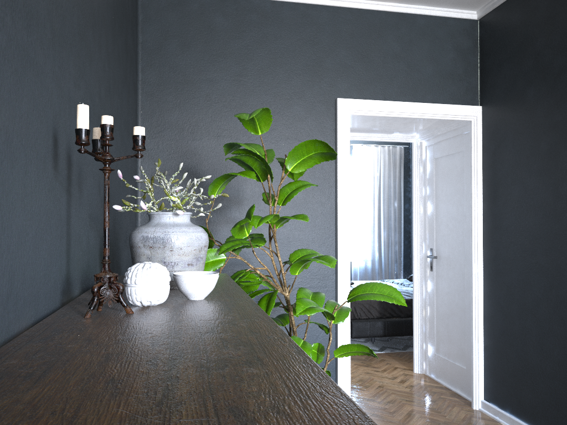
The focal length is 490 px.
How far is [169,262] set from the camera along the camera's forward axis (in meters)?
1.44

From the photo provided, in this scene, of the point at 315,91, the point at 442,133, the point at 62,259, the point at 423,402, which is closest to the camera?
the point at 62,259

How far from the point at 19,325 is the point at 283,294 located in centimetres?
149

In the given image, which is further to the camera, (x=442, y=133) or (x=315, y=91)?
(x=442, y=133)

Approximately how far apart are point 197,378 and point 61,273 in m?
0.76

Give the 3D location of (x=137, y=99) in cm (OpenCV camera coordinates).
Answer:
(-96, -79, 321)

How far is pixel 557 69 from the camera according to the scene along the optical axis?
296 centimetres

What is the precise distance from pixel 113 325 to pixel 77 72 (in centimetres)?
82

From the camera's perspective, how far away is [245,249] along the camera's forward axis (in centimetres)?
335

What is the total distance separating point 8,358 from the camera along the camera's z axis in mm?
689

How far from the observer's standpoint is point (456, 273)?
4.09 metres

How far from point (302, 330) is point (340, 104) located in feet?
5.28

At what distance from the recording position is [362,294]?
2189mm

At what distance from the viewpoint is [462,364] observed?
13.1 feet

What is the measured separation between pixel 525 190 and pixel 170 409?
3241 millimetres

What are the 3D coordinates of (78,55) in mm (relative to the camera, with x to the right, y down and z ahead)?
(-585, -472, 1400)

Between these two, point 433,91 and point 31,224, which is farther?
point 433,91

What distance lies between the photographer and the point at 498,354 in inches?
138

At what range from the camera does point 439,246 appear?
4.35 m

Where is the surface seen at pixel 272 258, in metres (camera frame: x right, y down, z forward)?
(-0.05, 0.18, 2.35)

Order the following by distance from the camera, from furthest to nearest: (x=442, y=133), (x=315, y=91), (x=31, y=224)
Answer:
(x=442, y=133), (x=315, y=91), (x=31, y=224)

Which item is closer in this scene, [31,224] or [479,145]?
[31,224]

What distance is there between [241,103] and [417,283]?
2422 millimetres
